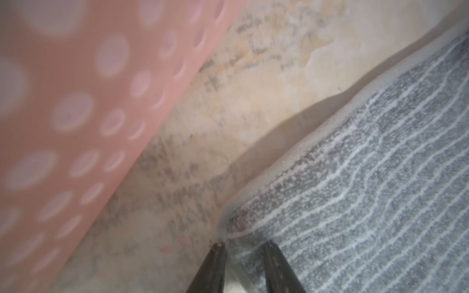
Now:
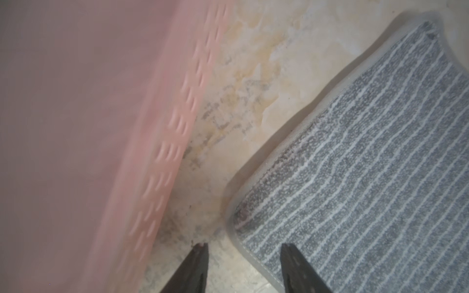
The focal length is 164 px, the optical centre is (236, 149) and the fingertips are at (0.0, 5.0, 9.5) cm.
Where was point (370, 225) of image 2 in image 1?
[393, 259]
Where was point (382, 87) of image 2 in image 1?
[434, 88]
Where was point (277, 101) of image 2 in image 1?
[331, 45]
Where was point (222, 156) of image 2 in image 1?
[248, 88]
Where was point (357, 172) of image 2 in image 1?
[388, 191]
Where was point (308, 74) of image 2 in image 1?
[376, 28]
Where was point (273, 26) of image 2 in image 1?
out of view
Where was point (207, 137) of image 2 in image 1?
[236, 56]
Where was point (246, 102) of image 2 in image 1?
[295, 32]
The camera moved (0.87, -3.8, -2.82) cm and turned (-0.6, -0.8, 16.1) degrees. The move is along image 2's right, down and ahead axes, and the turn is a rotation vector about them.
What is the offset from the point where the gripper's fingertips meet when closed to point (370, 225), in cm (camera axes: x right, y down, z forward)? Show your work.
In image 1: (393, 259)
Lens distortion: small
Corrected for the turn = (393, 259) rotated by (0.6, 0.8, -16.1) degrees = (421, 210)
Disparity in x = 421 − 370 = 51 px
Pixels from centre = 421 − 236 = 185 px
Depth = (focal length × move right − pixels from centre × move ahead) ÷ disparity = (164 × 0.87 − 185 × (-2.82)) ÷ 51 = (142.68 − (-521.7)) ÷ 51 = 664.38 ÷ 51 = 13.0 cm
Right of the camera ≈ 10.6 cm
Down from the camera ≈ 5.7 cm
From the fingertips = (right, down, depth) − fingertips = (10.6, 5.7, 13.0) − (0.0, 5.0, 9.5) = (10.6, 0.7, 3.5) cm
Would the fingertips close on that exact spot? no
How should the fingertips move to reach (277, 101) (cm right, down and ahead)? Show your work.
In image 1: (331, 45)
Lens distortion: small
Corrected for the turn = (331, 45) rotated by (0.6, 0.8, -16.1) degrees = (301, 19)
Disparity in y = 19 − 101 = -82 px
Pixels from centre = 19 − 149 = -130 px
Depth = (focal length × move down − pixels from centre × move ahead) ÷ disparity = (164 × (-3.8) − (-130) × (-2.82)) ÷ (-82) = (-623.2 − 366.6) ÷ (-82) = -989.8 ÷ (-82) = 12.1 cm
Right of the camera ≈ 3.0 cm
Down from the camera ≈ -3.3 cm
From the fingertips = (right, down, depth) − fingertips = (3.0, -3.3, 12.1) − (0.0, 5.0, 9.5) = (3.0, -8.3, 2.6) cm
Would the fingertips close on that exact spot? no
